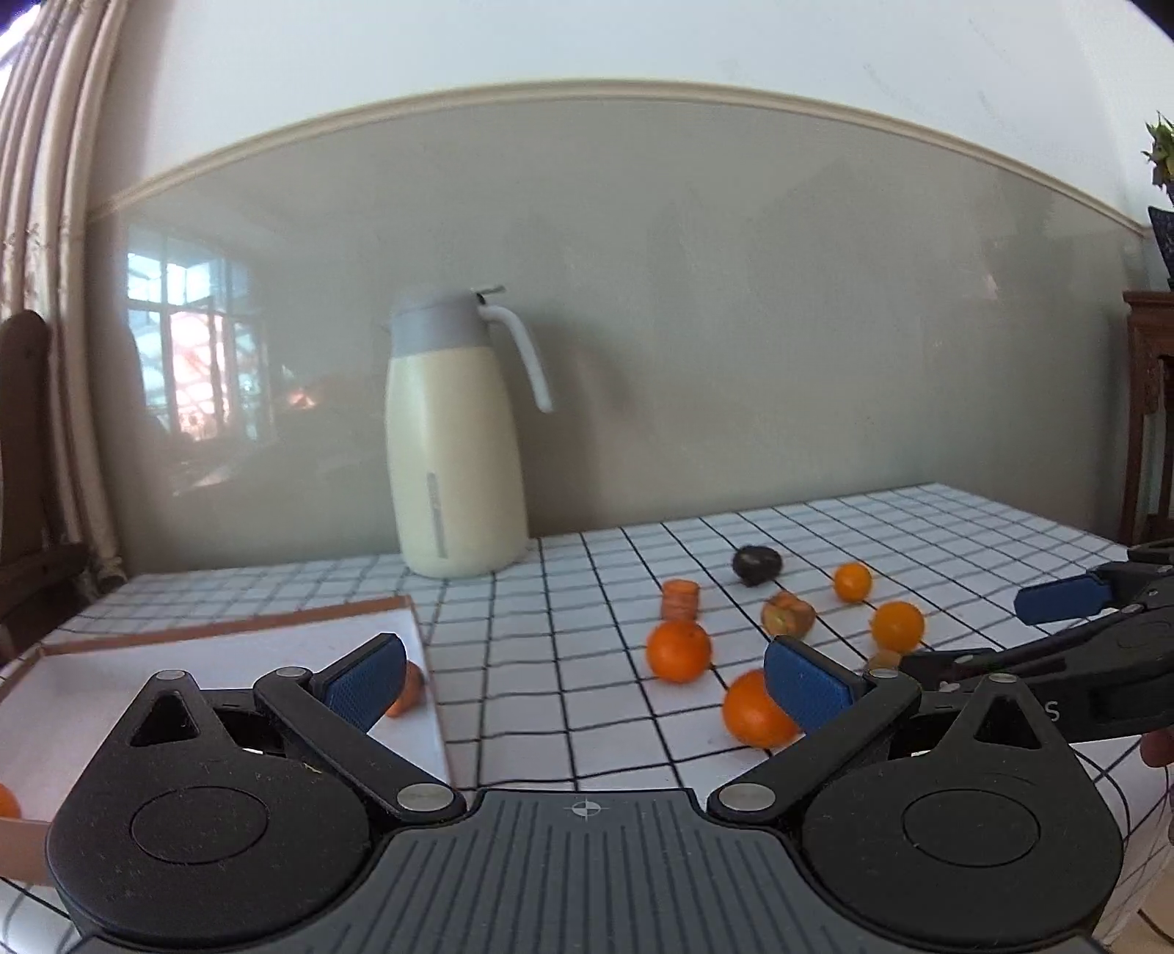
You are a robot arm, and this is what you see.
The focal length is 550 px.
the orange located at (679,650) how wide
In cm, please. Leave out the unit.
3.9
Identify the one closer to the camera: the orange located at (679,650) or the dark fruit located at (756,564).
orange
